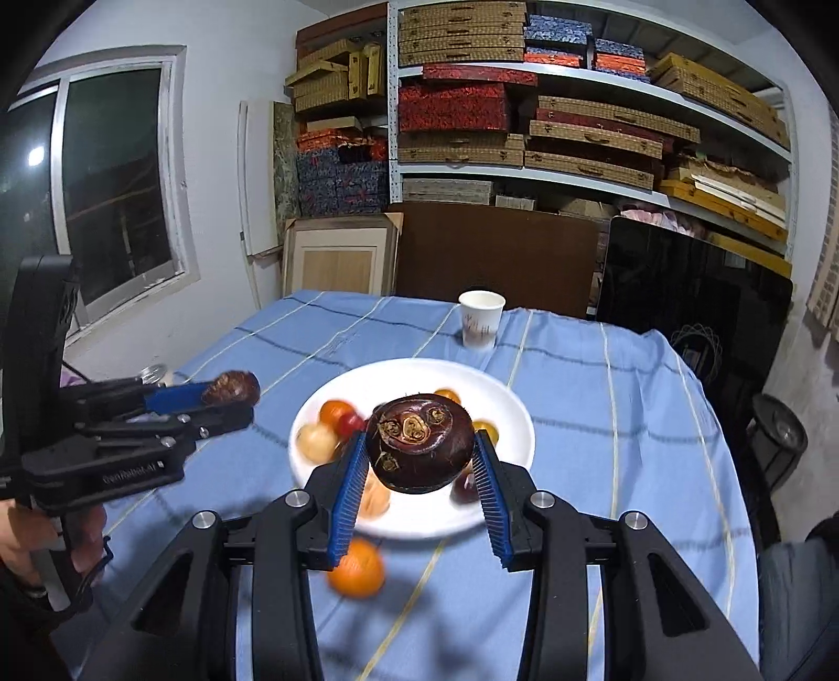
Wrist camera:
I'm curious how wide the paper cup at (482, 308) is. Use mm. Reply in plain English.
A grasp on the paper cup at (482, 308) requires a jaw opening of about 60 mm.
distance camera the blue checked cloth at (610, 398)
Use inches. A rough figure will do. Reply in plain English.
In this image, the depth of the blue checked cloth at (610, 398) is roughly 16 in.
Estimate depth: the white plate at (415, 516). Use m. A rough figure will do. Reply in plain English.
The white plate at (415, 516) has a depth from the camera of 0.27 m.
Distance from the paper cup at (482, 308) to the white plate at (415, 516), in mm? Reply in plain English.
The distance separating the white plate at (415, 516) and the paper cup at (482, 308) is roughly 317 mm.
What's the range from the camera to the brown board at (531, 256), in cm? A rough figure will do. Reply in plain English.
The estimated depth of the brown board at (531, 256) from the camera is 120 cm.
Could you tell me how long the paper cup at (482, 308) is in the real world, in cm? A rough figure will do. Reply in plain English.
At its longest, the paper cup at (482, 308) measures roughly 10 cm.
